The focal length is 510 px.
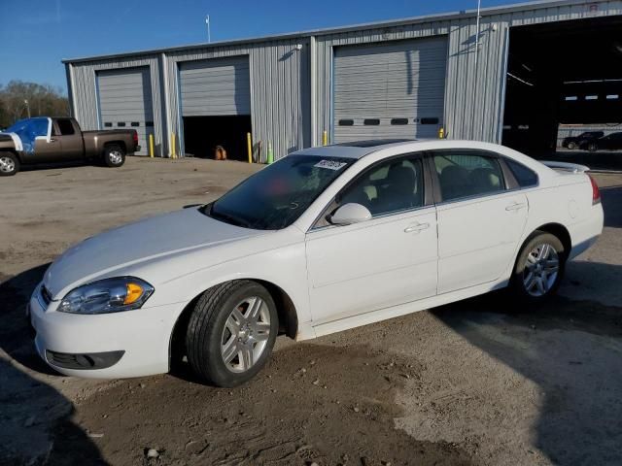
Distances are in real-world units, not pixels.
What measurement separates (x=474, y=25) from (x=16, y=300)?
15259 millimetres

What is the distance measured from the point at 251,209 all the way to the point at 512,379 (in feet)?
7.10

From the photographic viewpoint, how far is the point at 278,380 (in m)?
3.33

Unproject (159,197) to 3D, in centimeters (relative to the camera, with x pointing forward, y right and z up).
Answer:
(1144, -342, 80)

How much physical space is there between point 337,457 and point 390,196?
6.30 ft

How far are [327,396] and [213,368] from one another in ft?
2.36

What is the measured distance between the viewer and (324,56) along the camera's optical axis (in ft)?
61.0

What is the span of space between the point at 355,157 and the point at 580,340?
2.22 metres

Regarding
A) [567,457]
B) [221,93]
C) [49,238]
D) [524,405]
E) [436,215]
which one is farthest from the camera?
[221,93]

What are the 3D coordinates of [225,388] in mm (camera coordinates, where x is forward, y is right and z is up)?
(3189, -536, -984)

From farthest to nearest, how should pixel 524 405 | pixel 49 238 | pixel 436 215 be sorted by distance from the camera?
pixel 49 238
pixel 436 215
pixel 524 405

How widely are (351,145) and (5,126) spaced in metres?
69.4

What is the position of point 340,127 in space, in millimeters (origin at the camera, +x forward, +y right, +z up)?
(18938, 1110, 3949)

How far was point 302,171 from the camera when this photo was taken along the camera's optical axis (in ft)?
13.2

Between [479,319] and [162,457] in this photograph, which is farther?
[479,319]

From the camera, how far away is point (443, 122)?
16797 mm

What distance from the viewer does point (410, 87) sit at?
1742cm

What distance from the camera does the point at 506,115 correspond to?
112 ft

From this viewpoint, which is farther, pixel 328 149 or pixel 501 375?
pixel 328 149

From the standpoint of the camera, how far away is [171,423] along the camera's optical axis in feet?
9.38

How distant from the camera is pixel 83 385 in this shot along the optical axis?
3299 millimetres

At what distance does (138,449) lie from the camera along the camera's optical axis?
2641 millimetres

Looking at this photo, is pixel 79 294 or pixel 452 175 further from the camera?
pixel 452 175
